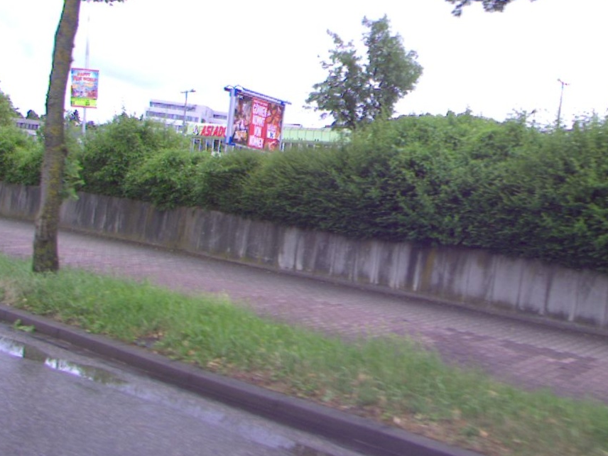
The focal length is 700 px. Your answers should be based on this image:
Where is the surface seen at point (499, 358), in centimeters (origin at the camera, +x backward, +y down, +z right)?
(-777, 144, 224)

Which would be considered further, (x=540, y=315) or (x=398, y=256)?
(x=398, y=256)

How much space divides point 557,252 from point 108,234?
39.1 ft

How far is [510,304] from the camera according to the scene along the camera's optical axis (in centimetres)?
1132

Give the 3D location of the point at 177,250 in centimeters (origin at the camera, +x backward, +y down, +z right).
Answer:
(-1677, 49, -281)

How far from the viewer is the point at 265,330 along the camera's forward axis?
725 centimetres

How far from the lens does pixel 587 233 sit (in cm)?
1005

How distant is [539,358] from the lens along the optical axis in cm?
789

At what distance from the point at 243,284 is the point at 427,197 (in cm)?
343

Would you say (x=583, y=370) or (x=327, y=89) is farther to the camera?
(x=327, y=89)

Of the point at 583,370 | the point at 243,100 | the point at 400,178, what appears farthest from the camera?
the point at 243,100

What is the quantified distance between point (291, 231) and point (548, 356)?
291 inches

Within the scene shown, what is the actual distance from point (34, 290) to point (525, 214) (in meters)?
6.96

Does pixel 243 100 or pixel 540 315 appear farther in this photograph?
pixel 243 100

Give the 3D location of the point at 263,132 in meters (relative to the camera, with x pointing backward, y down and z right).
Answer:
(-39.30, -5.04, -2.06)

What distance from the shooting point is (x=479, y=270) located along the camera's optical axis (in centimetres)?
1172

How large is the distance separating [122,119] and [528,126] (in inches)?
413

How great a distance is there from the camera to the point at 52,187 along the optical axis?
9.29m

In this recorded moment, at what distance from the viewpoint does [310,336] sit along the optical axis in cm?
693

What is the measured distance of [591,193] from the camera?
9960 mm

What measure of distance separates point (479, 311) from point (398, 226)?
7.39 feet

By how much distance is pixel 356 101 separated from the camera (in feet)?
50.5

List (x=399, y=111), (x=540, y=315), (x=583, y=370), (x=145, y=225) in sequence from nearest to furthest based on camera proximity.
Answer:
(x=583, y=370)
(x=540, y=315)
(x=399, y=111)
(x=145, y=225)
